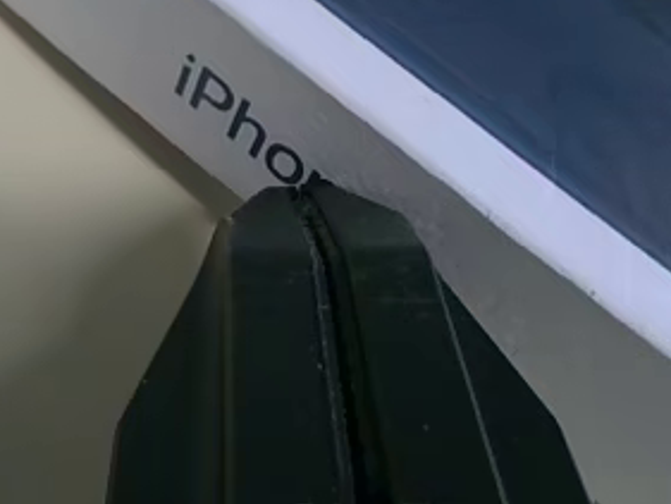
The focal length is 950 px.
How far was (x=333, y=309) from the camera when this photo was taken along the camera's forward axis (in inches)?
2.82

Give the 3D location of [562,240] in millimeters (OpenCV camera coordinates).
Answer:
(20, -1, 88)

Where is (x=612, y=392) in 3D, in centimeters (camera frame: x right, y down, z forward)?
(2.6, 1.3, 9.4)

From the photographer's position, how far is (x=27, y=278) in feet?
0.34

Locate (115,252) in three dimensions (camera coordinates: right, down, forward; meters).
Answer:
(-0.026, 0.000, 0.109)

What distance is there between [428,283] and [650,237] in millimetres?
30

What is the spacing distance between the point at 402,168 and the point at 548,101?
0.75 inches

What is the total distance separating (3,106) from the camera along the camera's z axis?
4.43 inches

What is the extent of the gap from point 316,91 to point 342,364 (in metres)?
0.03

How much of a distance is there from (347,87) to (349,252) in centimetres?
2.1

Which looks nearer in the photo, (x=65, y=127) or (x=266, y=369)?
(x=266, y=369)

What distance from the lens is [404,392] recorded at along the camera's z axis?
6.5 cm

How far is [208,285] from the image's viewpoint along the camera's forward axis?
2.96 inches

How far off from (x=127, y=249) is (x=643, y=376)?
0.185 feet

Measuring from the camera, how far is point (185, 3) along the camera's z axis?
0.304 feet

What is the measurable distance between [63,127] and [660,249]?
7.0 cm

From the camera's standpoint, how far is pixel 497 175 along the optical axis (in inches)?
3.51

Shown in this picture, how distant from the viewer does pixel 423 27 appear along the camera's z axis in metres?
0.10

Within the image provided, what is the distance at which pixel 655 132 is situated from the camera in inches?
3.98
